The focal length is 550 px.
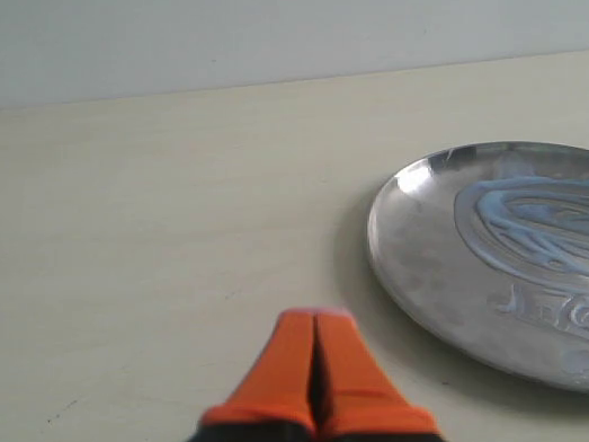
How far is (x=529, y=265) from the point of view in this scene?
1.223ft

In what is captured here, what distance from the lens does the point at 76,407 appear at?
312 millimetres

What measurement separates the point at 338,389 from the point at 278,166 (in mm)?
422

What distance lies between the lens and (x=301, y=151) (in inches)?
20.42

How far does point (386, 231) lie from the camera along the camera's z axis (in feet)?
1.331

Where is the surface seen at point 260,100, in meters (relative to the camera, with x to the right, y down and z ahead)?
(-0.037, -0.133, 0.614)

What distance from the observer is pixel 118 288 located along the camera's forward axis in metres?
0.386

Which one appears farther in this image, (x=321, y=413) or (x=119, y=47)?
(x=119, y=47)

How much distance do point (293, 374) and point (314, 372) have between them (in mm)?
11

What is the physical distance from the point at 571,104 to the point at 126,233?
1.475 ft

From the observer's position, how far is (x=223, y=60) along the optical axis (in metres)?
0.627

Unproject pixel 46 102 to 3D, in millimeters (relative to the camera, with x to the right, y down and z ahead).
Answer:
(-277, -133, 632)

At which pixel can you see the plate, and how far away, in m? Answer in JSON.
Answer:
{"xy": [428, 266], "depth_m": 0.378}

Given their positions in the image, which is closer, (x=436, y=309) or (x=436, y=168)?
(x=436, y=309)

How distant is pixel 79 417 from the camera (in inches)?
12.09

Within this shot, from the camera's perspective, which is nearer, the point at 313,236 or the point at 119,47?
the point at 313,236

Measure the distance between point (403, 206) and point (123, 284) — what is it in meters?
0.214

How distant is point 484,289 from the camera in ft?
1.176
